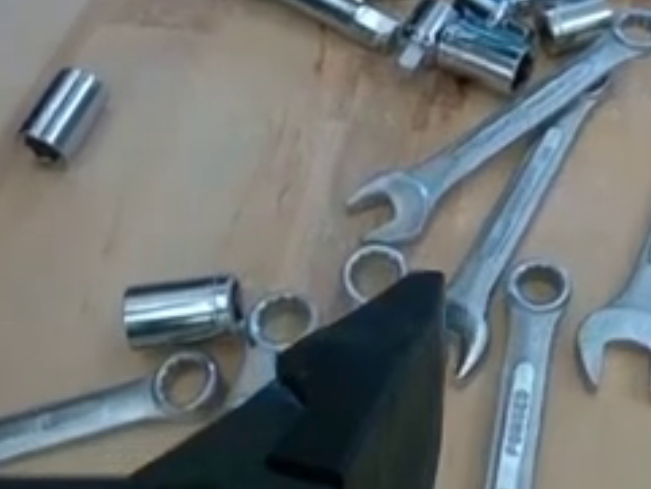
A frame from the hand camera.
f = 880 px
<question>please estimate depth for the surface at (x=49, y=371)
A) 4.5 inches
B) 9.2 inches</question>
<answer>B) 9.2 inches</answer>
<question>Which of the surface at (x=549, y=414) or the surface at (x=617, y=125) is the shorter distance from the camera?
A) the surface at (x=549, y=414)
B) the surface at (x=617, y=125)</question>
<answer>A) the surface at (x=549, y=414)</answer>
<question>From the surface at (x=549, y=414), how far is the surface at (x=49, y=371)?
A) 4.9 inches
B) 2.4 inches
C) 10.1 inches</question>
<answer>A) 4.9 inches</answer>
<question>Tell me the distance from the viewpoint to the surface at (x=112, y=457).
A) 27.0 inches
B) 47.9 inches
C) 8.6 inches
D) 15.2 inches</question>
<answer>C) 8.6 inches</answer>
<question>which is deeper the surface at (x=549, y=463) or the surface at (x=266, y=244)
A) the surface at (x=266, y=244)
B) the surface at (x=549, y=463)</question>
<answer>A) the surface at (x=266, y=244)</answer>
